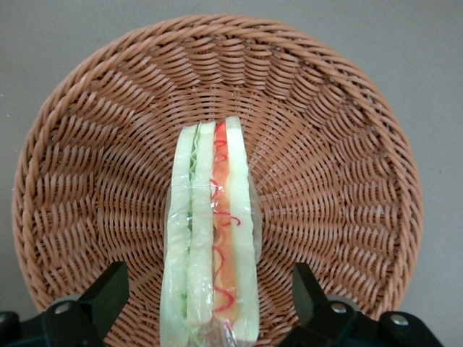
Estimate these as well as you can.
Prompt: Quick check: fingertips to the woven bowl @ (333, 169), along the approach axis, how far, in mm? Answer in JSON.
Response: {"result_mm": 83}

Prompt: Before grasping the woven bowl @ (333, 169), what lateral and vertical alignment move is needed, in mm? Answer in JSON. Positive means right and down.
Response: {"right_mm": 98, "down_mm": -46}

